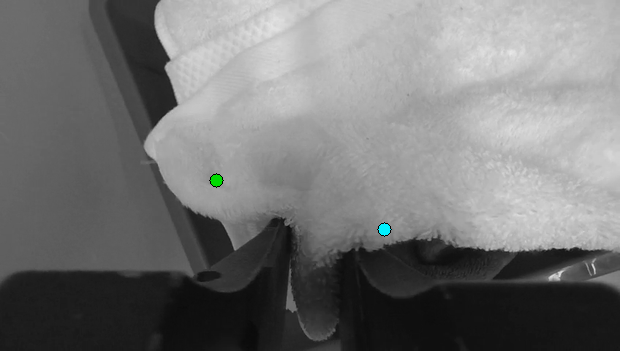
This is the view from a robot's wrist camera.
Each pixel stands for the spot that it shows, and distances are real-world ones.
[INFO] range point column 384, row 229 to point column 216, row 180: 8 cm
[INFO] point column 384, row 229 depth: 10 cm
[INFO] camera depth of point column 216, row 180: 14 cm
